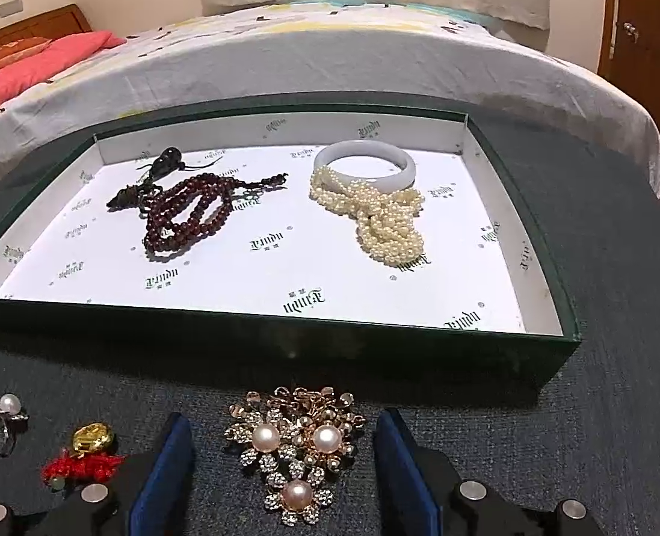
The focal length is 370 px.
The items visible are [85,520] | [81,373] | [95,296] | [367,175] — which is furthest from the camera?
[367,175]

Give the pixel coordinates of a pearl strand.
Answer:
(391, 219)

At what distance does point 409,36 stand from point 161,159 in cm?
34.7

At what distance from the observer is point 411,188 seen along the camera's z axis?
211mm

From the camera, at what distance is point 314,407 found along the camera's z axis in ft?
0.399

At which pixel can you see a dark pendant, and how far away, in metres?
(157, 172), 0.255 metres

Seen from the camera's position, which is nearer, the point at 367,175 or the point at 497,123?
the point at 367,175

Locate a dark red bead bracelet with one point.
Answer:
(189, 213)

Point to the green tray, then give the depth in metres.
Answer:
(255, 339), 0.120 metres

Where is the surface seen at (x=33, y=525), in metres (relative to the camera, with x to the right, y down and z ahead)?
(-0.065, 0.055, 0.046)

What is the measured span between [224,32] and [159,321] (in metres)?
0.792

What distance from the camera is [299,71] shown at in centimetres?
44.0

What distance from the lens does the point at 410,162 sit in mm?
239

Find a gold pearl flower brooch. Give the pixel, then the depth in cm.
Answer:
(298, 453), 11.0 cm

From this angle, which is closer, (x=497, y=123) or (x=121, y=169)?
(x=121, y=169)

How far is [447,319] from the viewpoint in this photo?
0.154 meters

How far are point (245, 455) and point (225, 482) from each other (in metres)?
0.012

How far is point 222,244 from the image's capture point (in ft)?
0.635

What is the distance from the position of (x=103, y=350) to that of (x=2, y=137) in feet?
2.505

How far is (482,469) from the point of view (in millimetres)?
107

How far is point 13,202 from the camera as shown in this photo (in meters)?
0.285

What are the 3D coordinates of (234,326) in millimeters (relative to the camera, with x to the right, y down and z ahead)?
(-31, 19, 115)

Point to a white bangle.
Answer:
[367, 165]
